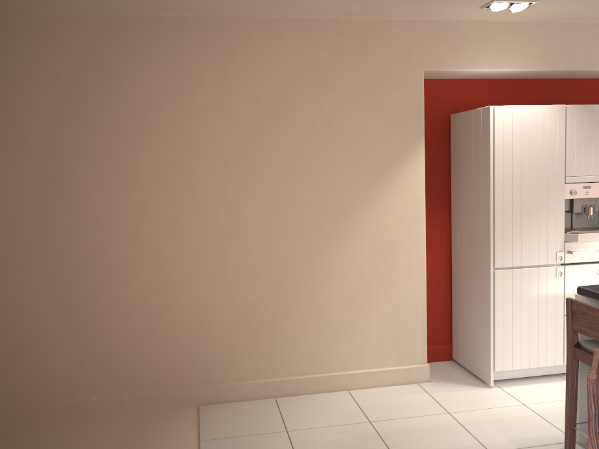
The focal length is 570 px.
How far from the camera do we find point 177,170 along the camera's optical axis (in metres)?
4.37

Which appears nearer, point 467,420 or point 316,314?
point 467,420

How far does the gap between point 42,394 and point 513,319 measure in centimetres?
372

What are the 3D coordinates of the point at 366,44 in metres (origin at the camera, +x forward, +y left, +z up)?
(4.54, -0.53, 1.43)

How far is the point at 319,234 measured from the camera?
4617 millimetres

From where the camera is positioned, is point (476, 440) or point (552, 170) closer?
point (476, 440)

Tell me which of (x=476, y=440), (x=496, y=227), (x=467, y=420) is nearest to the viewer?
(x=476, y=440)

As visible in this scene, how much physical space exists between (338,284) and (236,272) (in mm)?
839

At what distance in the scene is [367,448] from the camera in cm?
376

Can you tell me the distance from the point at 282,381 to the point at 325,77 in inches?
96.4

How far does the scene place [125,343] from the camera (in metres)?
4.42

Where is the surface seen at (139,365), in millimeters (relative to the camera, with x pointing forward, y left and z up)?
(4454, 1241, -1088)

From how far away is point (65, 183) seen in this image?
13.9 feet

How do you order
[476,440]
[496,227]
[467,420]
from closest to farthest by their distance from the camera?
1. [476,440]
2. [467,420]
3. [496,227]

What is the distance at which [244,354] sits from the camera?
4593mm

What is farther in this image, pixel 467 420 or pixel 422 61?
pixel 422 61

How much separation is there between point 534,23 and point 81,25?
361 centimetres

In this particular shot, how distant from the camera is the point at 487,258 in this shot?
4.62m

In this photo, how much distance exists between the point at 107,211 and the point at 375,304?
2250mm

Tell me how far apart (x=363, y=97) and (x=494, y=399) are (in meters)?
2.58

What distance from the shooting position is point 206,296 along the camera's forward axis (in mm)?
4497

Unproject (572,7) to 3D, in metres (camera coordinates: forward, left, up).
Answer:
(4.43, -2.11, 1.68)

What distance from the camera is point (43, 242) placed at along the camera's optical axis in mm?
4245
